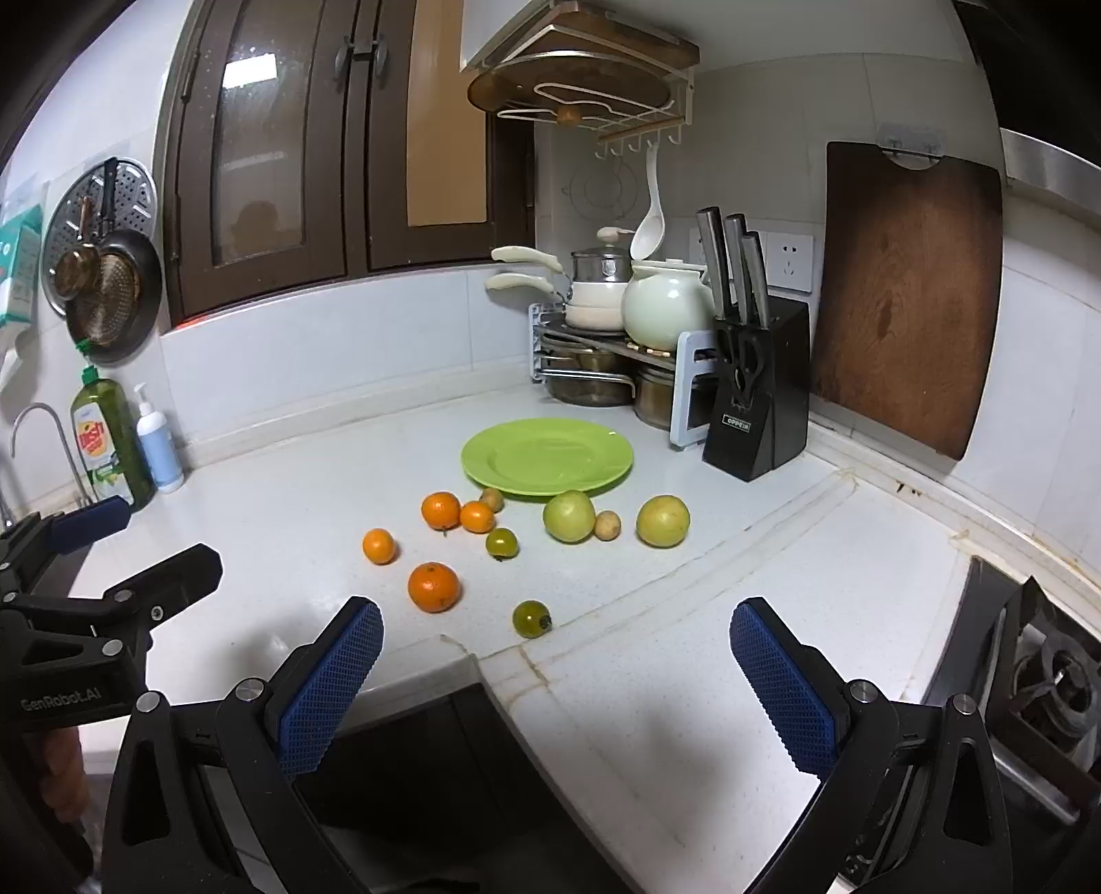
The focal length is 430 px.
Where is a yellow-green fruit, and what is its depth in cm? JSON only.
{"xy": [663, 520], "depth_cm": 38.0}
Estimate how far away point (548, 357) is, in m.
0.707
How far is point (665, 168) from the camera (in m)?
0.637
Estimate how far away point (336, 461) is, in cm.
56.9
